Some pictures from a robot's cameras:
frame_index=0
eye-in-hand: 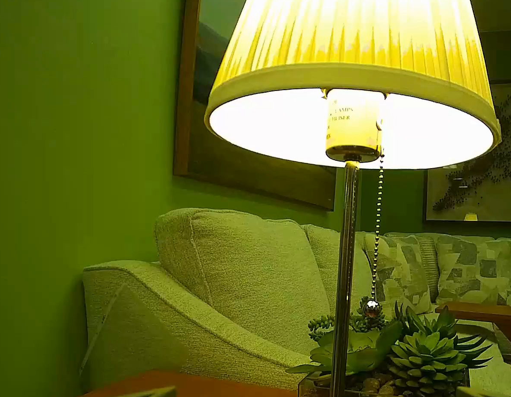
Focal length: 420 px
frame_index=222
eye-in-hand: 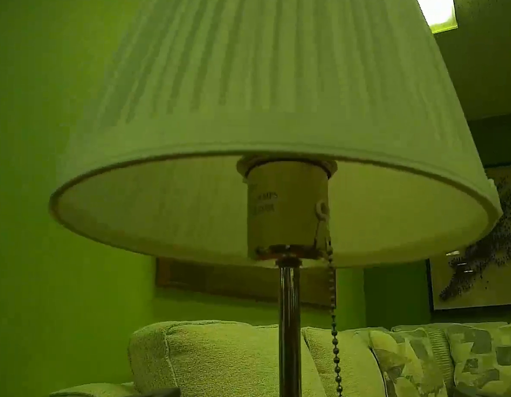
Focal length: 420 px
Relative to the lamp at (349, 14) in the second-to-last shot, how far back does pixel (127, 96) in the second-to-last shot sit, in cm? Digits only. 91.9
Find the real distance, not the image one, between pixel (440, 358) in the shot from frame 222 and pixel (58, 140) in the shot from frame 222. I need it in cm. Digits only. 202.3
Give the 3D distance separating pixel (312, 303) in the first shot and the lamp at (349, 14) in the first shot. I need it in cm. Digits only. 106.8
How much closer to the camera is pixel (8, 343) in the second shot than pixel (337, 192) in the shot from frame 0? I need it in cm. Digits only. 186.5
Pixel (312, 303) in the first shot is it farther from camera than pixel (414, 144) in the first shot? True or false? True.
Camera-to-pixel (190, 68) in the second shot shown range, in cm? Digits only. 15.9
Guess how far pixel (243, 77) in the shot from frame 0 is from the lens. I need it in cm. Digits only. 27.2
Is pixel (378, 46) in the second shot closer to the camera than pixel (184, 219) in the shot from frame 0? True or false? True.
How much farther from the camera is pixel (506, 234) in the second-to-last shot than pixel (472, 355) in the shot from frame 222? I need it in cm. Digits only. 63.3
